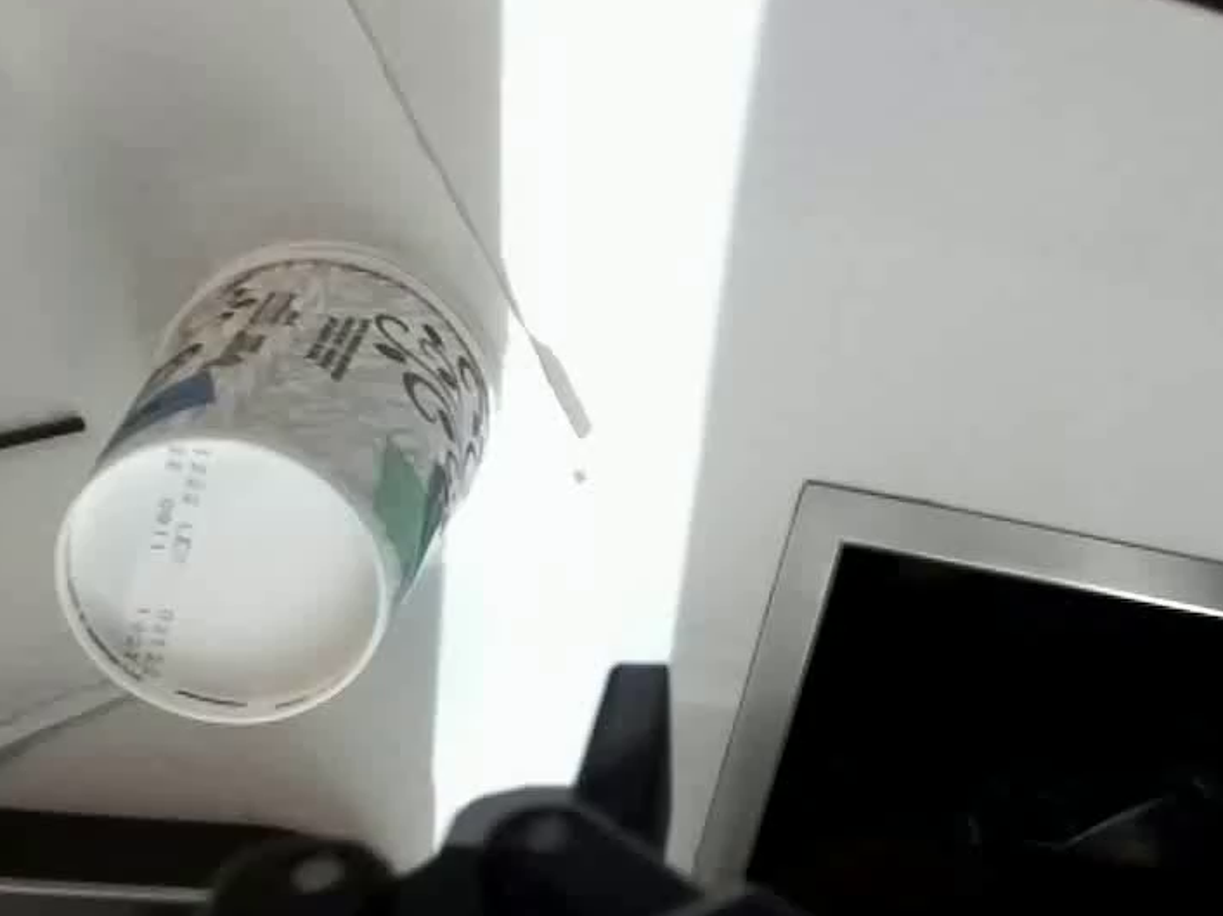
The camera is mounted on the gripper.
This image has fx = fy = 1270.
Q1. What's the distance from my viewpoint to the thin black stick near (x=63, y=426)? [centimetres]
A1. about 34.9 cm

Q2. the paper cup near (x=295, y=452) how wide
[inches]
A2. about 2.5 in

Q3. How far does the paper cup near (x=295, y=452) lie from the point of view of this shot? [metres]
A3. about 0.239 m

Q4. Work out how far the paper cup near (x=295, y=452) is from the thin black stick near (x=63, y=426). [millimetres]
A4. about 154 mm

